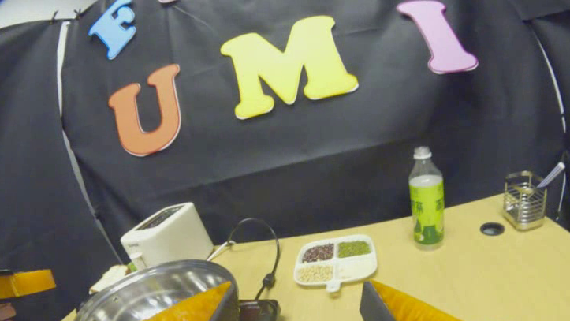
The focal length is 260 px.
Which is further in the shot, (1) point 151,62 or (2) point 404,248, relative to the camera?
(1) point 151,62

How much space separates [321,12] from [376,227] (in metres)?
0.716

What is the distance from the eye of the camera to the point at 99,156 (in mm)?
787

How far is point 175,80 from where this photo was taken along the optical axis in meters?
0.726

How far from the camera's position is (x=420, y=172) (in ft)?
1.277

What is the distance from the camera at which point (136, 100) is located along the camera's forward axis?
0.744 meters

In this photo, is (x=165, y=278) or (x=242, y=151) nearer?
(x=165, y=278)

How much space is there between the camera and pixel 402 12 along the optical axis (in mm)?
584

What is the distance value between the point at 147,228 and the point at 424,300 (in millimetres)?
534

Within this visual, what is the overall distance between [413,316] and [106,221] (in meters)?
1.099

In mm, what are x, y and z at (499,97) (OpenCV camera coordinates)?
(643, -250, 544)

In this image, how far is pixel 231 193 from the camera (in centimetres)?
76.1

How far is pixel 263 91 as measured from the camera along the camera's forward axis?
71.8 cm

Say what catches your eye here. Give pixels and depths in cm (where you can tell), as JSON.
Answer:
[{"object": "tabletop", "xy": [501, 278], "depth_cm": 23.8}, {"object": "divided dish", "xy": [336, 261], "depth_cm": 43.6}, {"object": "pot", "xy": [146, 298], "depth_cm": 31.6}, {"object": "green bottle", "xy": [426, 199], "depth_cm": 37.9}, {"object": "wire holder", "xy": [523, 199]}]

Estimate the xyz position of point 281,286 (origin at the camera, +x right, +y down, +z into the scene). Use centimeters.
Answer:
(-0.8, 26.2, 41.4)

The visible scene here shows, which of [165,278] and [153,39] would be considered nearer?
[165,278]

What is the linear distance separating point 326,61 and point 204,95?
37.7cm

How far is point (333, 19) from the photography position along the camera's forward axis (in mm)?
648
